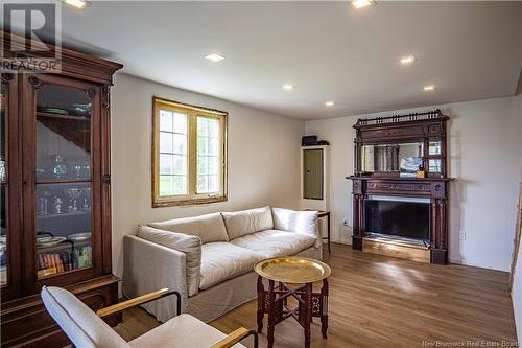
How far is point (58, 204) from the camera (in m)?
2.375
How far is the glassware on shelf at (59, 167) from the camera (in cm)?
235.5
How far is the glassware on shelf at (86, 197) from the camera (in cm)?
247.7
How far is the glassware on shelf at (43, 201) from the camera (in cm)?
227.3
